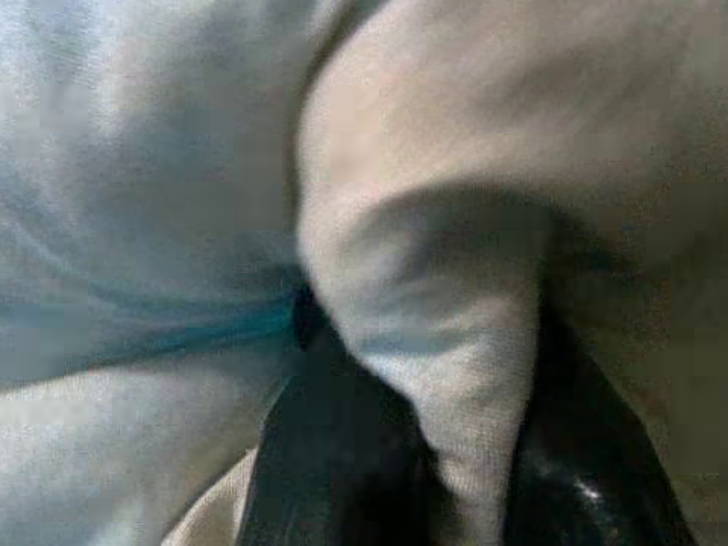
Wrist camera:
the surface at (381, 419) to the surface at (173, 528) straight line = 4.4 cm
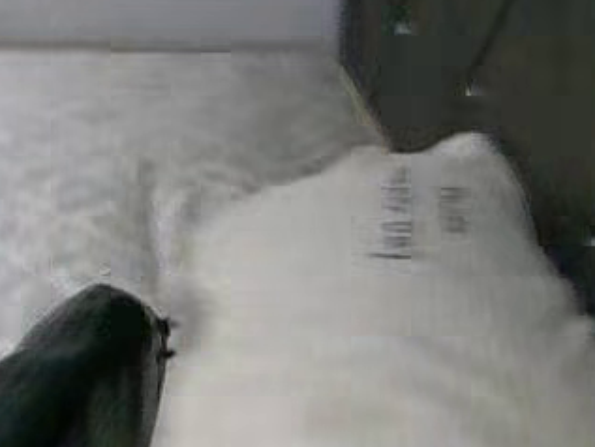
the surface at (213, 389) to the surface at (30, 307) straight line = 34.7 cm
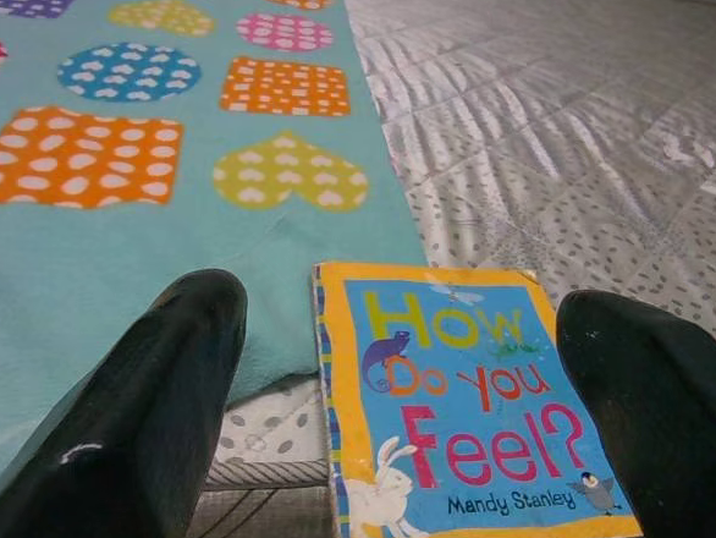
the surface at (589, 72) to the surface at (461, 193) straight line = 45.6 cm
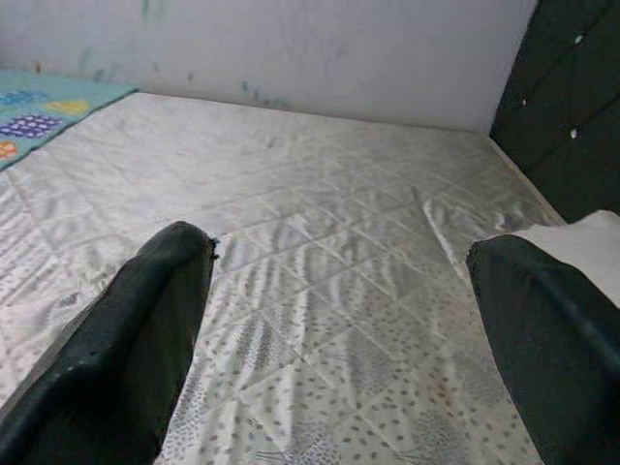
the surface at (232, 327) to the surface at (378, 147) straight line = 74.6 cm
